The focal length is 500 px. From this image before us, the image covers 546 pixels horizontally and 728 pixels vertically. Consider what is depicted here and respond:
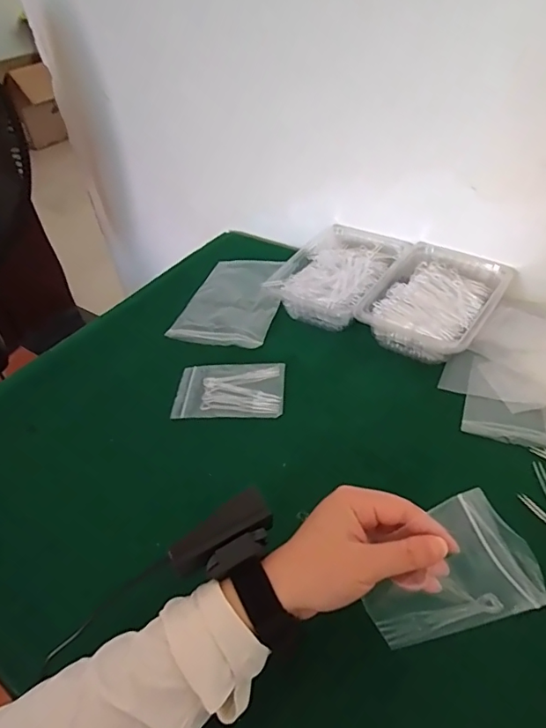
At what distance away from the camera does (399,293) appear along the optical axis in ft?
1.915

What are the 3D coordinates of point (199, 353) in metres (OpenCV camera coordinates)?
(-0.090, -0.012, 0.606)

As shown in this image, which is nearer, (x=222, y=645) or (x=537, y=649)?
(x=222, y=645)

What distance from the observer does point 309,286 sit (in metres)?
0.619

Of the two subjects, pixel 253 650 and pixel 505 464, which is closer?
pixel 253 650

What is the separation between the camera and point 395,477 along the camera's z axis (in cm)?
46.2

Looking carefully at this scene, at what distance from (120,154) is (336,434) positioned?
783 millimetres

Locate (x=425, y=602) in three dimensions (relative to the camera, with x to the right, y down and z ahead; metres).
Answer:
(0.104, 0.161, 0.337)

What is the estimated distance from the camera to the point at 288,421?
0.517 m

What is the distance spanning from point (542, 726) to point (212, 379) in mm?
426

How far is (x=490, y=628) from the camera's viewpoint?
0.434 metres

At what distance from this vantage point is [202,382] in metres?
0.568

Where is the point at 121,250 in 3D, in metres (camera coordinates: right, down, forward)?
(-0.329, -0.247, 1.085)

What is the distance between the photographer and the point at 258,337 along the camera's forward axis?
2.002 feet

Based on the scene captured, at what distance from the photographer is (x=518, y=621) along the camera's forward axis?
0.426m

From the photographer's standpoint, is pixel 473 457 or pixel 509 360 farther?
pixel 509 360

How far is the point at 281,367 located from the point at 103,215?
67.9 cm

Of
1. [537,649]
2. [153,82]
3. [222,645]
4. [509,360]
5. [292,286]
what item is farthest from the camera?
[153,82]

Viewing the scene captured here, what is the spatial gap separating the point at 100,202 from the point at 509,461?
93.4 centimetres

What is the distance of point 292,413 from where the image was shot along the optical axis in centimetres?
52.3

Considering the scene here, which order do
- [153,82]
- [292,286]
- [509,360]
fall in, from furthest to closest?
[153,82], [292,286], [509,360]

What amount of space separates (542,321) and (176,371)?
42.1 centimetres

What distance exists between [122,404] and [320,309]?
0.826 feet
